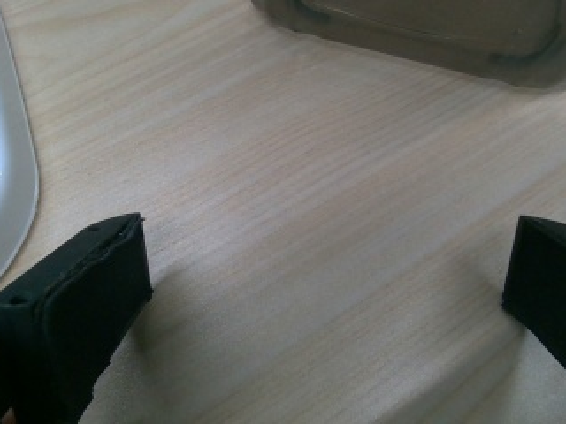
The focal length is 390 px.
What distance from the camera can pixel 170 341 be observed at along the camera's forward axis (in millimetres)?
98

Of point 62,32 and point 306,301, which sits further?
point 62,32

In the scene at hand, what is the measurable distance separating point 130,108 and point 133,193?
1.29 inches

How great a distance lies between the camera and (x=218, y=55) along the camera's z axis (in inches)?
5.48

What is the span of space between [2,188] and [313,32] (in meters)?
0.113

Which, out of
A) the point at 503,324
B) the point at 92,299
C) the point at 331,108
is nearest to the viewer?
the point at 92,299

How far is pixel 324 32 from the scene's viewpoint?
0.143 m

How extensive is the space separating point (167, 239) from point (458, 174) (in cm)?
9.0

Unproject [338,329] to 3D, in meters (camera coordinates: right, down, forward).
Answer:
(0.014, 0.030, 0.098)

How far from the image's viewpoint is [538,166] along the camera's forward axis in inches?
4.64

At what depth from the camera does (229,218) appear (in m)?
0.112

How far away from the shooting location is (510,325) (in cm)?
9.8

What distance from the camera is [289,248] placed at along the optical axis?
0.108 m

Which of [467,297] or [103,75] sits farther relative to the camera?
[103,75]

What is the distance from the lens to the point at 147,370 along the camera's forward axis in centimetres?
9.5

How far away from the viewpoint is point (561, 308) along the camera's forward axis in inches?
2.89

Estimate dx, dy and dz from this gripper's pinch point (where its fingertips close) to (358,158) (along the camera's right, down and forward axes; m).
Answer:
(0.011, -0.024, 0.007)

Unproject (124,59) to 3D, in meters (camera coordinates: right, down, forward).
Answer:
(-0.057, -0.055, 0.139)

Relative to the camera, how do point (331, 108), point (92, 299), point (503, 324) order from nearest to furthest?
point (92, 299), point (503, 324), point (331, 108)

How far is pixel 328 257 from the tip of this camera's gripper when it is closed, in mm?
8

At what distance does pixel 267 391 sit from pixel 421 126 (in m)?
0.093

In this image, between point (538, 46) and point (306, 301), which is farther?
point (538, 46)

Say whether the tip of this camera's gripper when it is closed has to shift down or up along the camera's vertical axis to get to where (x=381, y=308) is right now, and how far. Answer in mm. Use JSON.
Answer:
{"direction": "down", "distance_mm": 18}

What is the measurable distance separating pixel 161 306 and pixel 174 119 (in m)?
0.061

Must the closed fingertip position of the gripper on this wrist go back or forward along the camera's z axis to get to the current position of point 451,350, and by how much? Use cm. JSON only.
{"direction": "back", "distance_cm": 1.8}

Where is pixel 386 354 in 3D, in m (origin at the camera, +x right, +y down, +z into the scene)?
(0.026, 0.036, 0.095)

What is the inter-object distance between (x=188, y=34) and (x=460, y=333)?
0.445 ft
